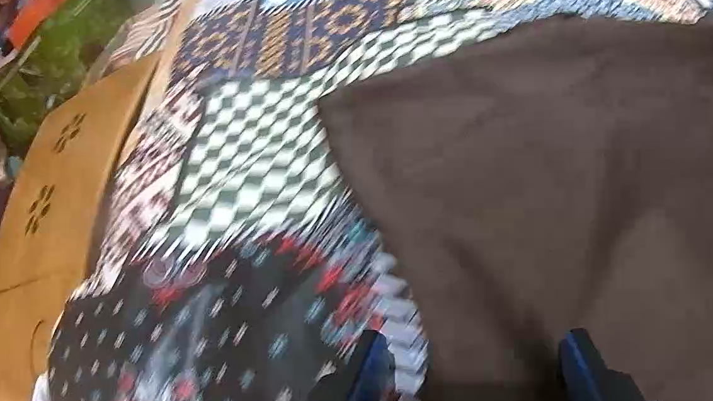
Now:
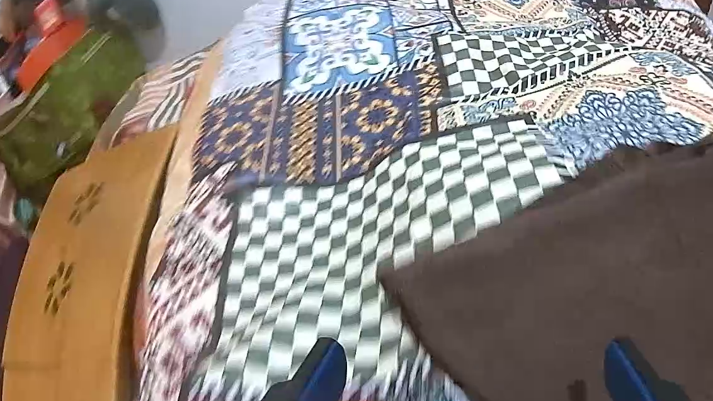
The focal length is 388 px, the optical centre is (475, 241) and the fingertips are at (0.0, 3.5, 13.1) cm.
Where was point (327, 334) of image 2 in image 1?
[272, 193]
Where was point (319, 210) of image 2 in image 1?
[282, 98]
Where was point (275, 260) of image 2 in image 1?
[235, 142]
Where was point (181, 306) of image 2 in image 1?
[143, 187]
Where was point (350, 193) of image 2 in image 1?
[313, 82]
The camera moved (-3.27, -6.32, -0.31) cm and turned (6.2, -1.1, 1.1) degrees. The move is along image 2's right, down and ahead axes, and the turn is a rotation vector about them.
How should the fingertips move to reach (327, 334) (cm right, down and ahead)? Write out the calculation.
In image 1: (272, 193)
Lens distortion: too large to triangulate
Depth by eye ≈ 22.8 cm
Right of the camera ≈ -9.3 cm
Down from the camera ≈ 5.9 cm
From the fingertips = (right, down, depth) − fingertips = (-9.3, 5.9, 22.8) − (0.0, 3.5, 13.1) = (-9.3, 2.4, 9.7) cm
If I closed now, would that point be between the fingertips? no
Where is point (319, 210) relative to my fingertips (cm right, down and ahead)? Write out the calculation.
In image 1: (282, 98)
Lens distortion: too large to triangulate
Depth by eye ≈ 31.1 cm
Right of the camera ≈ -13.3 cm
Down from the camera ≈ -2.6 cm
From the fingertips = (right, down, depth) − fingertips = (-13.3, -2.6, 31.1) − (0.0, 3.5, 13.1) = (-13.3, -6.1, 18.0) cm
If I closed now, would that point be between the fingertips? no
